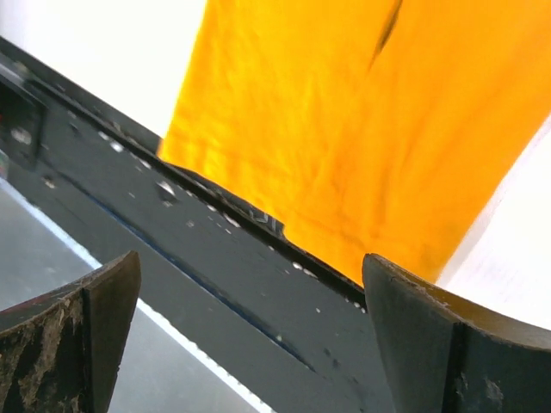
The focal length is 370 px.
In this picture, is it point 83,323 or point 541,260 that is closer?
point 83,323

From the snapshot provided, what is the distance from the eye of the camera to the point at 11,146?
368mm

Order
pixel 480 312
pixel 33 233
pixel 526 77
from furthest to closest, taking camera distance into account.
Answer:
pixel 33 233, pixel 526 77, pixel 480 312

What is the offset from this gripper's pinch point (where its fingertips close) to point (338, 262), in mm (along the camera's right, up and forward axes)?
(48, -13, 79)

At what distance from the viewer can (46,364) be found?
0.079 meters

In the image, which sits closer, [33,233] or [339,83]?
[339,83]

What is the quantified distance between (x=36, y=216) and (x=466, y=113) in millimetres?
401

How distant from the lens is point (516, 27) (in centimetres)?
17.8

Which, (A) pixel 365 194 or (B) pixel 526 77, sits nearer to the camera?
(B) pixel 526 77

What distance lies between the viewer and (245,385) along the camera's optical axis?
29.0 centimetres

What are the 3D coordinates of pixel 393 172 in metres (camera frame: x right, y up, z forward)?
(0.066, 0.019, 0.214)

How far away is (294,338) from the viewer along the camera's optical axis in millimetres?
263

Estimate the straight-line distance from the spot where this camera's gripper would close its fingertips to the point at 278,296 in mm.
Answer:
124

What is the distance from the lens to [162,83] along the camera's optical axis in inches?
11.01

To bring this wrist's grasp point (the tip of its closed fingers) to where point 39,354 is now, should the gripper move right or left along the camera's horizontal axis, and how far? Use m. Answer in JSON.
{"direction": "left", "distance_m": 0.041}

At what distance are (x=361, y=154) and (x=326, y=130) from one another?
0.026 meters

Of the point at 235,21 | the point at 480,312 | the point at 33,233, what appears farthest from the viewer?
the point at 33,233

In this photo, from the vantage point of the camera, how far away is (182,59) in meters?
0.267

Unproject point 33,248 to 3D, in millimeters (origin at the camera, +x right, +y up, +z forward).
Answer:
(-265, -46, 392)

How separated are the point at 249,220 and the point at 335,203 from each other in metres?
0.070

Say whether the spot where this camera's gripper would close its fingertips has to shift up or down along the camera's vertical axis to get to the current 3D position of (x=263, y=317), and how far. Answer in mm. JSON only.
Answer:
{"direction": "down", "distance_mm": 60}

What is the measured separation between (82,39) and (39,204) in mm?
175

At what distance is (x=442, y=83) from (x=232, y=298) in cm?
19.8

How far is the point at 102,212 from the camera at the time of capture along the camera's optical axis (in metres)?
0.329

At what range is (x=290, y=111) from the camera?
0.235 metres

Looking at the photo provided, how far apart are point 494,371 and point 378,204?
155 millimetres

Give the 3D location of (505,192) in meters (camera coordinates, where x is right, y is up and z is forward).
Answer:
(0.118, 0.007, 0.194)
